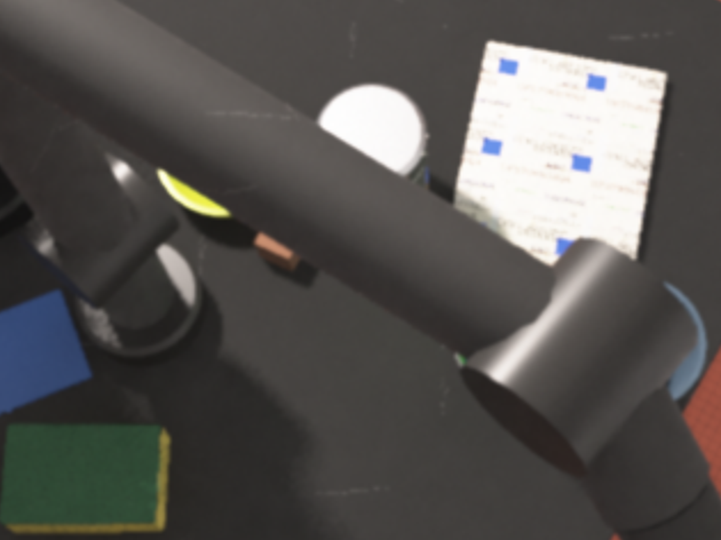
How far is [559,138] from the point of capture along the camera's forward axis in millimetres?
1100

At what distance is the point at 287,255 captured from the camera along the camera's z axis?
106.2 centimetres

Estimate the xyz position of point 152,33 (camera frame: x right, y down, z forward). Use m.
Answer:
(-0.085, -0.097, 0.618)

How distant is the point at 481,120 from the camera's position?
1.11m

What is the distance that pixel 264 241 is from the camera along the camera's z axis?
41.97 inches

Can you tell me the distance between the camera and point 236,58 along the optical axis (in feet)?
3.76

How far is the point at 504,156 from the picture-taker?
1098mm

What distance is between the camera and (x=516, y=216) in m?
1.08

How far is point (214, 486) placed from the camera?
103.7 cm

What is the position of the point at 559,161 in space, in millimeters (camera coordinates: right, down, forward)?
(146, -80, 1094)

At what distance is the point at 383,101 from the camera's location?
1.01 metres

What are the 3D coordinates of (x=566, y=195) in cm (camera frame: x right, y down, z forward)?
(15.0, -5.4, 108.5)
